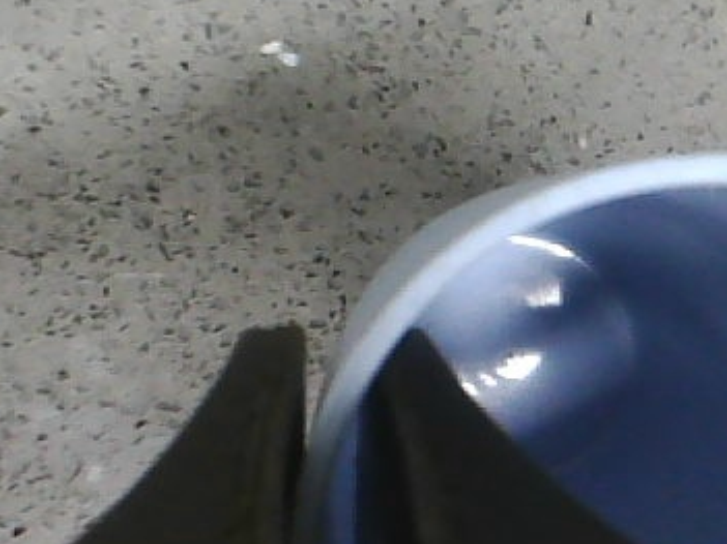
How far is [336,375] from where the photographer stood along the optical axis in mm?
106

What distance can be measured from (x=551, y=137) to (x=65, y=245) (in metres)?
0.110

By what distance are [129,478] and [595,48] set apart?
140 millimetres

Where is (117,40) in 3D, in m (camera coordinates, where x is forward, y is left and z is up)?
(0.216, 0.054, 0.050)

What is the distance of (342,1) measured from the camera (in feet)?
0.732

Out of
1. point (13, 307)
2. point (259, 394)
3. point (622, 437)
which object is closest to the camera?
point (259, 394)

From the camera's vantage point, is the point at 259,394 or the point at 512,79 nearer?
the point at 259,394

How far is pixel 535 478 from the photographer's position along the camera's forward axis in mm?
87

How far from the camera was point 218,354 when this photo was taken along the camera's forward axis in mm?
220

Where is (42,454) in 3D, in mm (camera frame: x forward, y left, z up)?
(215, 67, -38)

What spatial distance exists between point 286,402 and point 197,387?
12.0 cm

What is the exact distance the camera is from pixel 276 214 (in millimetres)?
222

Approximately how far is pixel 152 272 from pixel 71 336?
0.070 feet

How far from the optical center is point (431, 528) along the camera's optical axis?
0.266 feet

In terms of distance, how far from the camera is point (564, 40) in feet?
0.757

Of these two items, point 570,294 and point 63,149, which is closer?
point 570,294

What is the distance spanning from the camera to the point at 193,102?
21.9cm

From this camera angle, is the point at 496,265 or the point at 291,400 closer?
the point at 291,400

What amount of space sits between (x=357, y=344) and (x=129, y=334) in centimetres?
12.2

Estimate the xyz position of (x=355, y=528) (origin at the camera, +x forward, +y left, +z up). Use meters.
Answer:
(0.116, 0.001, -0.028)

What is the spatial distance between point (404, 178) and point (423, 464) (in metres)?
0.142

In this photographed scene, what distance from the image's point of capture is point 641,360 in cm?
18.9

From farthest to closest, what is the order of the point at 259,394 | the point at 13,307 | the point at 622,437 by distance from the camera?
the point at 13,307
the point at 622,437
the point at 259,394
